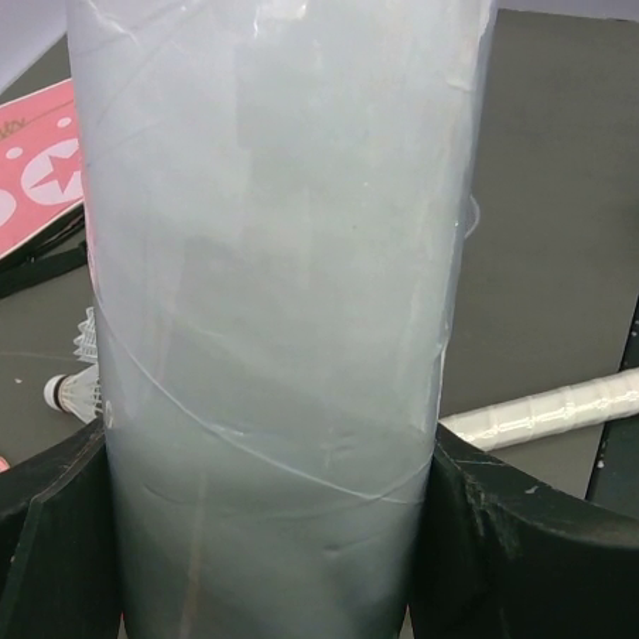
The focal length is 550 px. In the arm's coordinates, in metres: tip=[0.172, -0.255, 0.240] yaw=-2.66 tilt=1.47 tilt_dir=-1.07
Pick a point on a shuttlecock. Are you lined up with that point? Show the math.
Shuttlecock: at (74, 395)
Spot straight below the gripper: (265, 411)
Offset right in the picture ≈ -0.171 m
Offset up in the picture ≈ 0.118 m
Picture right, in the arm's axes = (cos(yaw), sin(yaw)) = (cos(-2.66), sin(-2.66)) = (-0.886, -0.463)
Picture up, in the arm's axes = (-sin(yaw), cos(yaw)) = (0.463, -0.886)
Move = offset right × picture right + offset up × picture up = -0.171 × (-0.886, -0.463) + 0.118 × (0.463, -0.886) = (0.206, -0.025) m
Goal = tip + move = (0.172, -0.255) + (0.206, -0.025) = (0.378, -0.280) m
Length of the move = √(0.206² + (-0.025)²) = 0.208 m
Lined up (within 0.02 m)? 0.208 ≥ 0.02, so no
